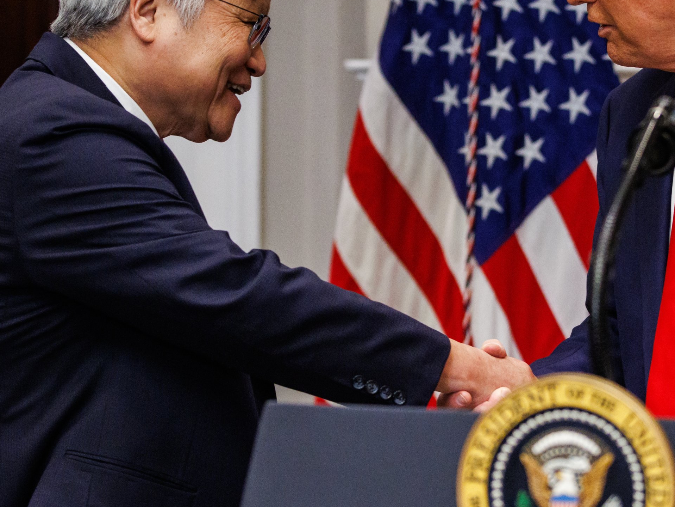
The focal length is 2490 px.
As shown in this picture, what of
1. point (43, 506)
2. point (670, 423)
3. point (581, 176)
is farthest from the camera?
point (581, 176)

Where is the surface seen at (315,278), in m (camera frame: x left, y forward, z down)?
(0.03, 3.03, 0.03)

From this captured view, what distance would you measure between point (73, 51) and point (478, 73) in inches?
90.6

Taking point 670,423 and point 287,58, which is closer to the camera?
point 670,423

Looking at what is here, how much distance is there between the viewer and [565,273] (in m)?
5.35

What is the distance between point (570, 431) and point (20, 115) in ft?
5.28

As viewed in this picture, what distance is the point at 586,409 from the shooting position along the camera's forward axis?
4.51 ft

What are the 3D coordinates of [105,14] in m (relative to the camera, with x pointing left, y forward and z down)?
(0.29, 3.18, -0.30)

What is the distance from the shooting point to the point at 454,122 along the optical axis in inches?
213

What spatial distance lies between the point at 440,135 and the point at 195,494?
2.63 m

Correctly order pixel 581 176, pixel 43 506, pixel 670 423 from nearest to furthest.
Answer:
pixel 670 423 < pixel 43 506 < pixel 581 176

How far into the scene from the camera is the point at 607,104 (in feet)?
11.5

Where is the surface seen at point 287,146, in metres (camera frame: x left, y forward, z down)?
(0.12, 6.02, -0.26)

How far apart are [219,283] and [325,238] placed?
3216 millimetres

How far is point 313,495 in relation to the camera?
1515 mm

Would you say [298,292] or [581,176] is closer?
[298,292]

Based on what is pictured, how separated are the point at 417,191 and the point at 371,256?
0.18m

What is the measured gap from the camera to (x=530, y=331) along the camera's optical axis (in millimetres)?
5387

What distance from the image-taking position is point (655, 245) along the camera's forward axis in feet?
9.68

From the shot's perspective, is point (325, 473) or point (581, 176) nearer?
point (325, 473)

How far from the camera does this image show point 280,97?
600 centimetres

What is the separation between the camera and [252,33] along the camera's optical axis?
3.37 meters

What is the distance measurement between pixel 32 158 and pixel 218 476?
17.0 inches
